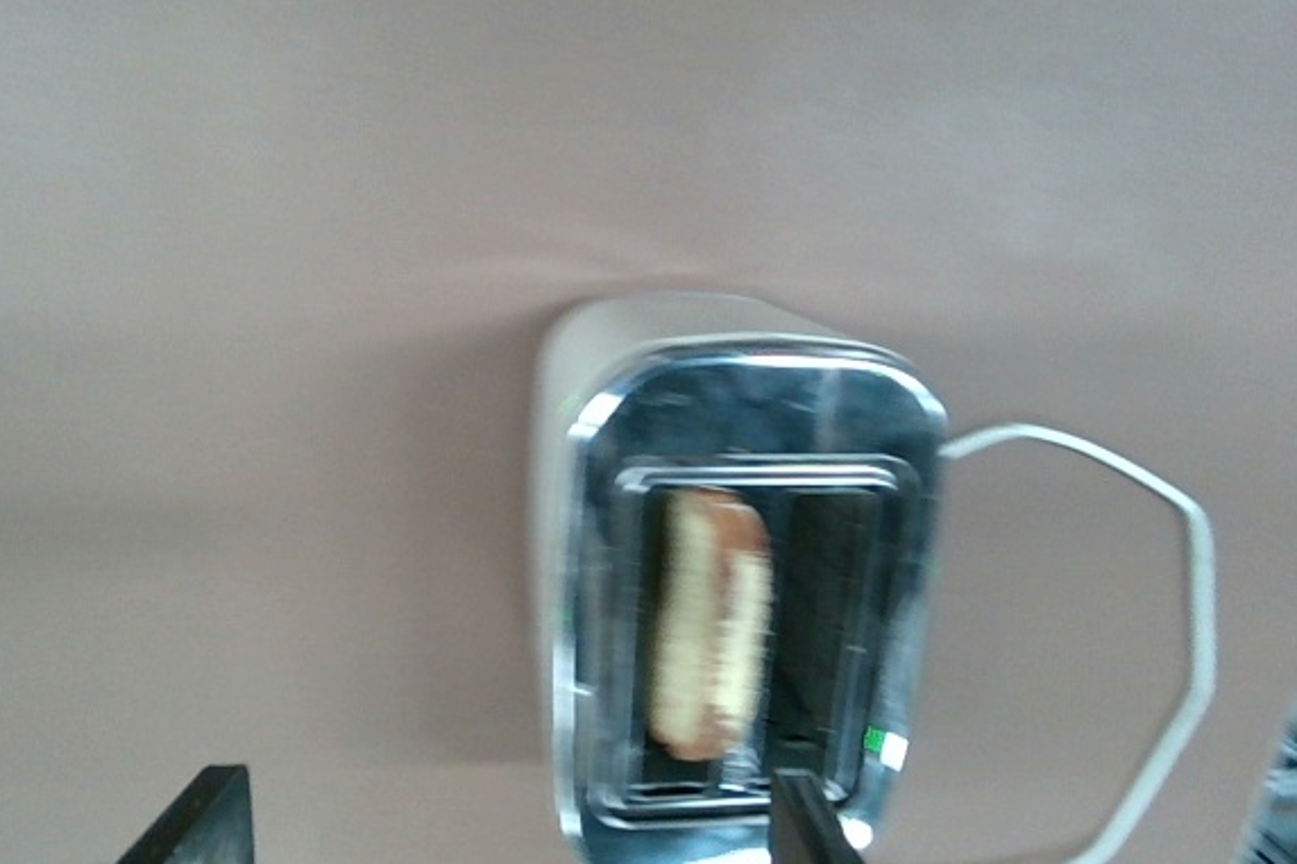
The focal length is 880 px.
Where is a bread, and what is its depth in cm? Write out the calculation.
Position in the image: (710, 613)
Opposite edges: (697, 761), (724, 493)
Apparent size = sqrt((724 - 697)**2 + (761 - 493)**2) = 269 px
Real size ~ 10.9 cm
Depth = focal length * real size / apparent size = 880 * 10.9 / 269 = 35.7 cm
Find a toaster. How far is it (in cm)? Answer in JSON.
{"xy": [751, 386], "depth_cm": 32.2}
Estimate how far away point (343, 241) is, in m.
0.460
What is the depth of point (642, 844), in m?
0.384
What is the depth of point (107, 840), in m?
0.552
